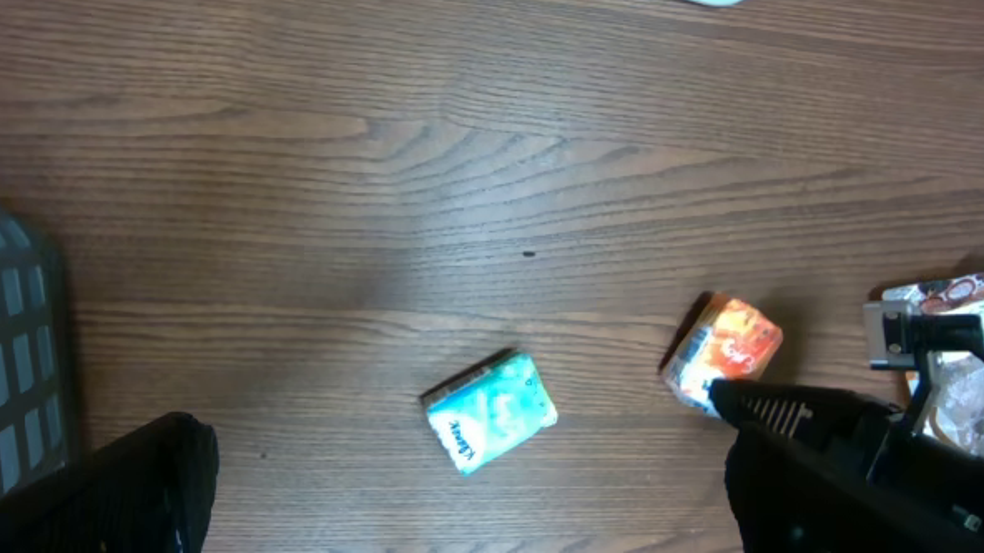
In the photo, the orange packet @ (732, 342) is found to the right of the gripper.
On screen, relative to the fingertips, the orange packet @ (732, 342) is higher.
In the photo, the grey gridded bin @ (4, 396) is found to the left of the gripper.
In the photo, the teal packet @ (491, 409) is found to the right of the gripper.
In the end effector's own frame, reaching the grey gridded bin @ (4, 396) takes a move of 20.1 cm to the left, 8.5 cm down and 11.0 cm forward.
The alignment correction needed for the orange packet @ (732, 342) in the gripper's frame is 18.1 cm to the right and 14.3 cm down.
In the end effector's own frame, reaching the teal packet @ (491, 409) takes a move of 1.5 cm to the right, 16.5 cm down and 19.3 cm forward.
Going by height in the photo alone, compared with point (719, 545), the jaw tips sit higher.
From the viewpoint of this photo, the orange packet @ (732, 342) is 36.8 cm away.
